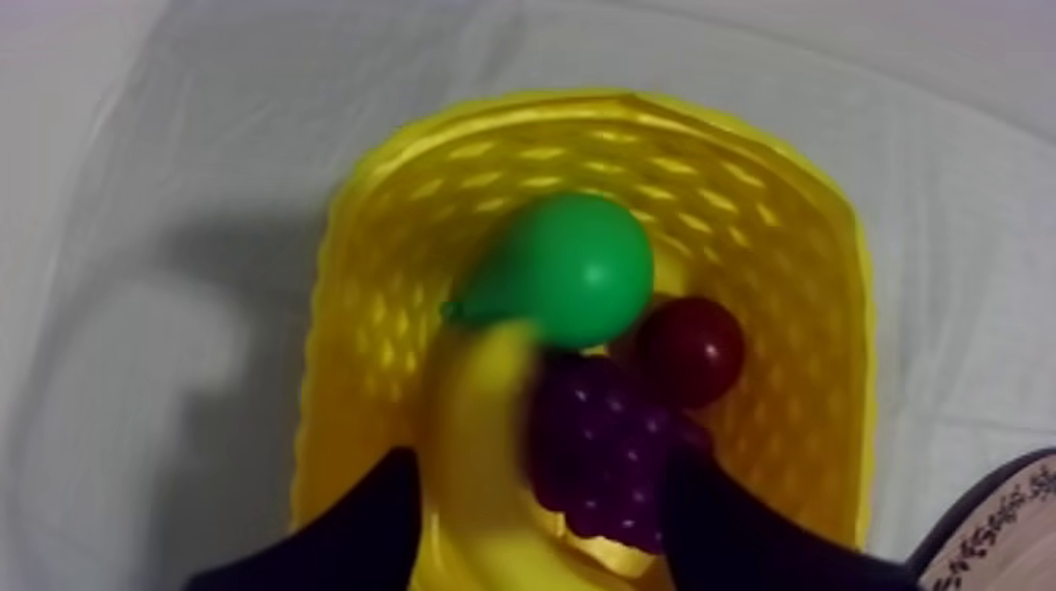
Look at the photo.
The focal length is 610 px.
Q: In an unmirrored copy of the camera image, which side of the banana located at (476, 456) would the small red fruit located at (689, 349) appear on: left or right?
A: right
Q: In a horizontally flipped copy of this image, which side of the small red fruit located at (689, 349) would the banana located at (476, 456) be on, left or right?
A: right
